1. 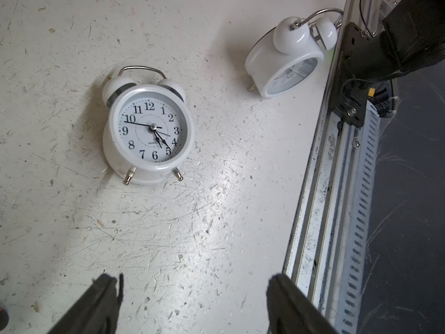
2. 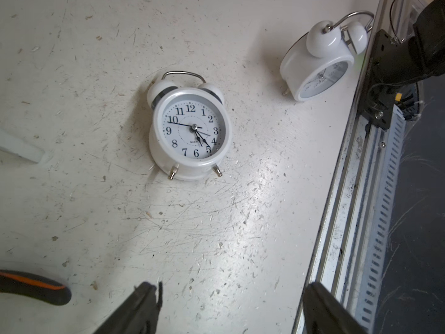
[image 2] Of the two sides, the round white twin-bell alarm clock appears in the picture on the right.
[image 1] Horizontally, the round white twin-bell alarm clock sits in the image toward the left.
